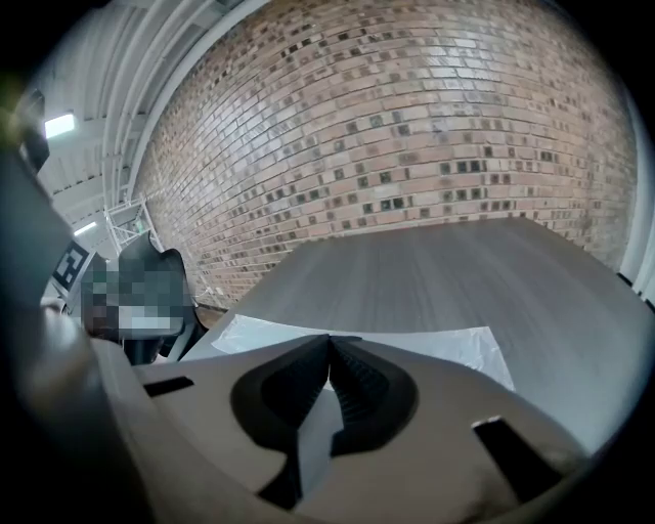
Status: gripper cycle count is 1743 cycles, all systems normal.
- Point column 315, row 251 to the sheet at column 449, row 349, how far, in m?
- 0.560 m.
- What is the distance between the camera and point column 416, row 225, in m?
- 0.629 m.
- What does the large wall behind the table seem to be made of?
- Bricks
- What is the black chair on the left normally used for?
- It is normally used for sitting on.
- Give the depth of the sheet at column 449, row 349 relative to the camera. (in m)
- 0.172 m.
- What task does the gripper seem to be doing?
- It seems to be handling a thin, pale plastic-like sheet on a grey table.
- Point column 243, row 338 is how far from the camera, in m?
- 0.292 m.
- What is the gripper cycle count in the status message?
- The gripper cycle count is 1743 cycles.
